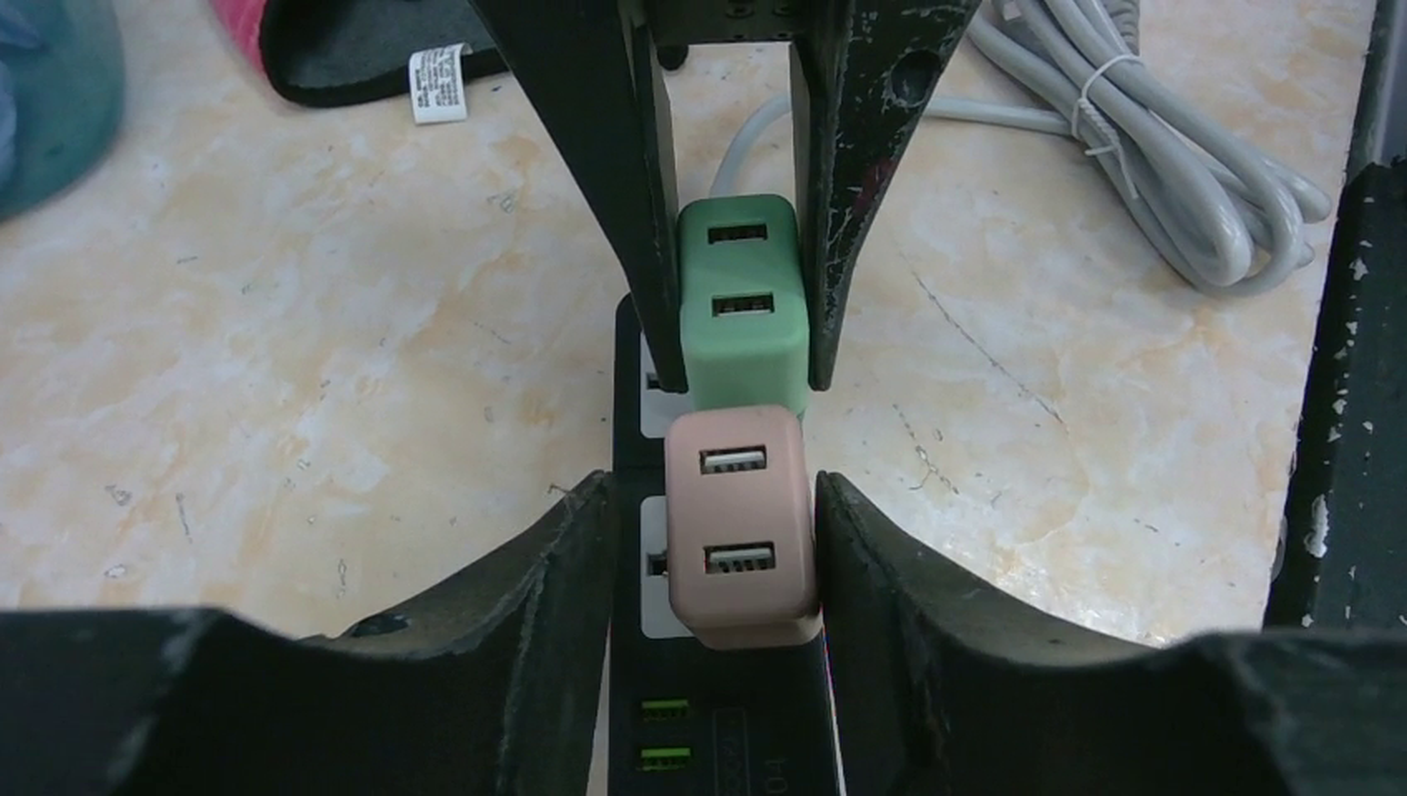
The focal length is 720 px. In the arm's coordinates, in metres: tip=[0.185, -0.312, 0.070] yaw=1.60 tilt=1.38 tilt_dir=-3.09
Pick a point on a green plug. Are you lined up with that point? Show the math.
Green plug: at (745, 330)
Where the gripper would land if lowered straight down: (715, 490)
Offset right in the image: about 0.009 m
Offset up in the image: about 0.024 m
Image right, in the arm's axes = (cos(yaw), sin(yaw)) = (cos(1.60), sin(1.60)) = (-0.029, 1.000)
Image up, in the arm's axes = (-sin(yaw), cos(yaw)) = (-1.000, -0.029)
Move = offset right * image right + offset up * image up = 0.009 * (-0.029, 1.000) + 0.024 * (-1.000, -0.029) = (-0.024, 0.008) m
New position = tip + move = (0.185, -0.312) + (-0.024, 0.008) = (0.161, -0.304) m
Length of the move = sqrt((-0.024)^2 + 0.008^2) = 0.025 m
Lined up (within 0.02 m)? 0.025 >= 0.02, so no
